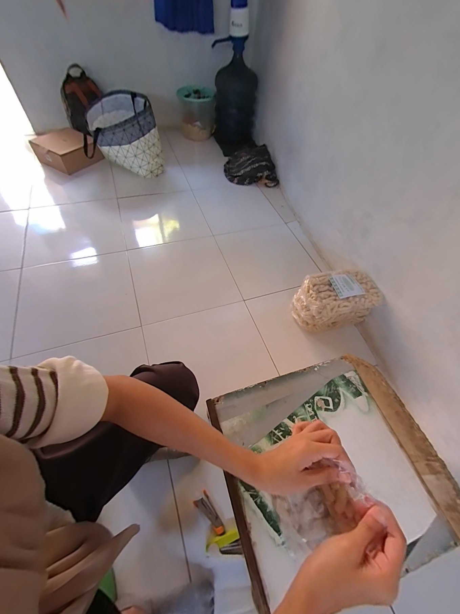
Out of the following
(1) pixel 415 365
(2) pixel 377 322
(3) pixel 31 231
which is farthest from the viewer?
(3) pixel 31 231

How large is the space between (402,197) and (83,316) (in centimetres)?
135.9

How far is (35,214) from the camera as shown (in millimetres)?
1211

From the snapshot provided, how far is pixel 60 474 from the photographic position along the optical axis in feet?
1.08

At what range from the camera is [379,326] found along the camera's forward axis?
0.86m

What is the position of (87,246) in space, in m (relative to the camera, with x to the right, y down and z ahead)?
(-0.805, -0.342, 1.365)

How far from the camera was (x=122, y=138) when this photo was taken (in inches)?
48.98

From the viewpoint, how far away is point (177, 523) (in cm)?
57.6

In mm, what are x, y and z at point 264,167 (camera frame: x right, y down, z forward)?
(201, -824, 1425)

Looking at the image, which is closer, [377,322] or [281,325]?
[377,322]

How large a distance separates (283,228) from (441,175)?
0.66m

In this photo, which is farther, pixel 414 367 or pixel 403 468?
pixel 414 367

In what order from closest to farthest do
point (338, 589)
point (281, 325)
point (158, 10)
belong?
point (338, 589), point (281, 325), point (158, 10)

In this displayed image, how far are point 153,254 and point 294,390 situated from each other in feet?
2.84

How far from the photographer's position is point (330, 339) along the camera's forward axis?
3.249 ft

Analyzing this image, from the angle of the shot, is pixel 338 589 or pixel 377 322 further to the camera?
pixel 377 322

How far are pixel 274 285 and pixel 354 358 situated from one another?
0.69 m

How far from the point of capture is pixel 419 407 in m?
0.75

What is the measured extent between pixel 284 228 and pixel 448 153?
66.6 centimetres

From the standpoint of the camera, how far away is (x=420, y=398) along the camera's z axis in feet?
2.44

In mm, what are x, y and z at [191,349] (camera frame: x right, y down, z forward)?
(-143, 159, 895)

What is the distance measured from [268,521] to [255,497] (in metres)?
0.05

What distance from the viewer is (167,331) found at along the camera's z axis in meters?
0.89
